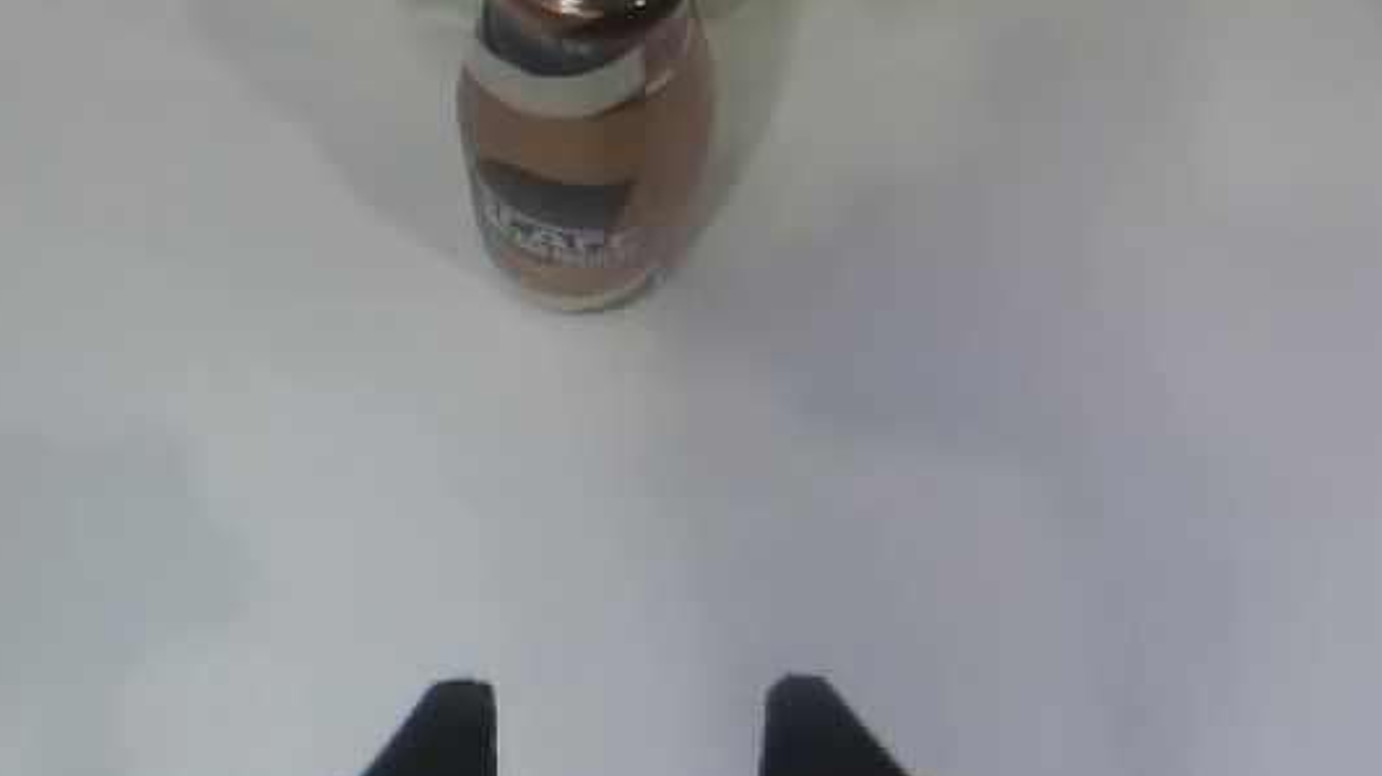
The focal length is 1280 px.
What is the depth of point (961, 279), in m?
0.354
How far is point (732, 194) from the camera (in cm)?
35.8
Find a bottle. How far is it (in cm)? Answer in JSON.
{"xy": [589, 66], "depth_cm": 23.4}
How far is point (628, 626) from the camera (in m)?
0.332
